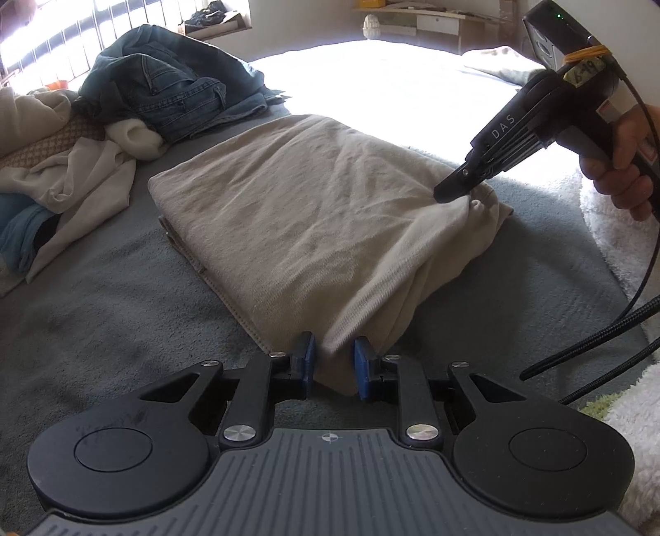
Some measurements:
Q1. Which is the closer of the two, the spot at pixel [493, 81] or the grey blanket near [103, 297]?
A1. The grey blanket near [103, 297].

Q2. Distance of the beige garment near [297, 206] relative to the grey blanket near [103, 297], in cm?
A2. Around 19.6 cm.

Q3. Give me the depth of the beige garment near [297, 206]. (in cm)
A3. Around 22.0 cm.

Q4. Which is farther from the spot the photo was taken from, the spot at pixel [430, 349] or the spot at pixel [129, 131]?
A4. The spot at pixel [129, 131].

